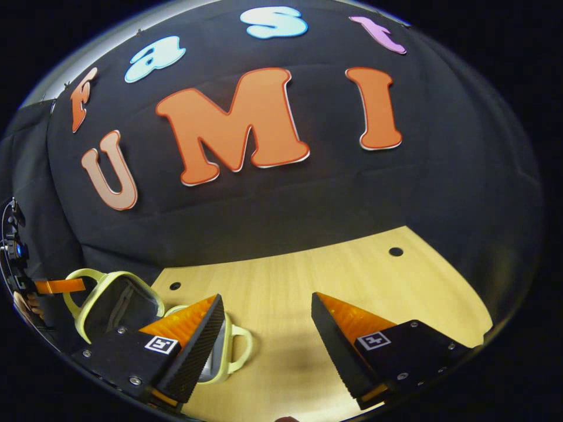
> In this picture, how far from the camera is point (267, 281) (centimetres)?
58.8
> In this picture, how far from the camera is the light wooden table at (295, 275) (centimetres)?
59.4
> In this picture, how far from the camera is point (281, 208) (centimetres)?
56.3
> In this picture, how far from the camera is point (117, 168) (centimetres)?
39.8
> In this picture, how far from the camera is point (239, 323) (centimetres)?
42.8
